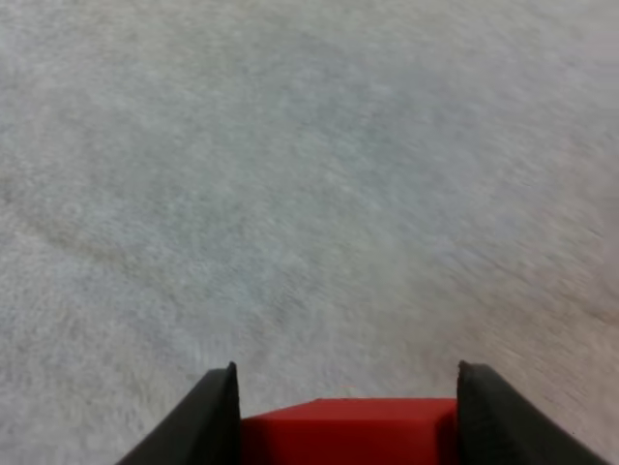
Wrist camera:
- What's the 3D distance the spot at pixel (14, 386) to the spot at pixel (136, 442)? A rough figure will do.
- 3 in
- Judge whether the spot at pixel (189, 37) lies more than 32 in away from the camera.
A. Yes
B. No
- B
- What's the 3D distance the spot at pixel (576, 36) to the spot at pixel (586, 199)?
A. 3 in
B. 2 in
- A
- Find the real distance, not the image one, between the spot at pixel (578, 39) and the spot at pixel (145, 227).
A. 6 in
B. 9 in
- B
